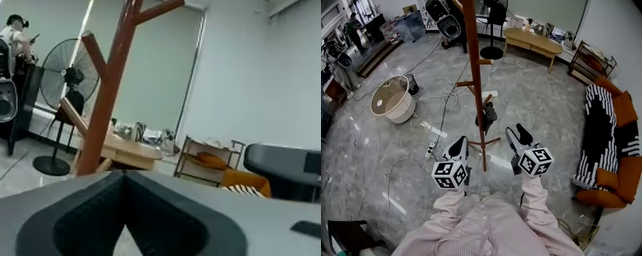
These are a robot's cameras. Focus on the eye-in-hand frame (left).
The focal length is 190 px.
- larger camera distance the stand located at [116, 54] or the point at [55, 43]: the point at [55, 43]
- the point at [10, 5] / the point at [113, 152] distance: 299 centimeters
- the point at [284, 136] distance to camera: 229 centimeters
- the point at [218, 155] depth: 262 centimeters
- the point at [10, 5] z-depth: 207 centimeters
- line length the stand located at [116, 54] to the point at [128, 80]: 240 centimeters
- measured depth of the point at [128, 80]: 259 centimeters
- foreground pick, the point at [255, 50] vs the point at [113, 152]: the point at [113, 152]
